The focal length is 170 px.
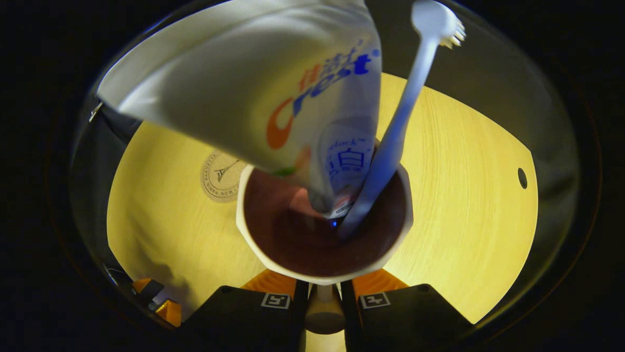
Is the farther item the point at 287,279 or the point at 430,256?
the point at 430,256

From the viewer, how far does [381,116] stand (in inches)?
8.69

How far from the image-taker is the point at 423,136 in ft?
0.663

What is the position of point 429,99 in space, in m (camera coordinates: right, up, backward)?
(0.212, 0.162, -0.229)

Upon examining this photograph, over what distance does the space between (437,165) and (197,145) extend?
0.365 metres

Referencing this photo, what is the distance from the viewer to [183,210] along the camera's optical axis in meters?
0.196

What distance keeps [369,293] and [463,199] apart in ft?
0.661

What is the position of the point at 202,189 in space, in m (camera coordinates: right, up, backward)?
(-0.156, -0.022, -0.204)

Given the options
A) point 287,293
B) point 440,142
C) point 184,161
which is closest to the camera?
point 287,293

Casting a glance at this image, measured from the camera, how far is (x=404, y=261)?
0.147m

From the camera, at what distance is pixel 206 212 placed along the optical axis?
0.630ft

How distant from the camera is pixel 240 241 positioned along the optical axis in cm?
17.6

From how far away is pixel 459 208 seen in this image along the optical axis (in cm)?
15.8

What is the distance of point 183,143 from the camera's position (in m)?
0.240

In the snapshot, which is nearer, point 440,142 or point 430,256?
point 430,256

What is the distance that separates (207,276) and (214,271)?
0.021m

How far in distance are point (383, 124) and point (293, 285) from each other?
23.7cm
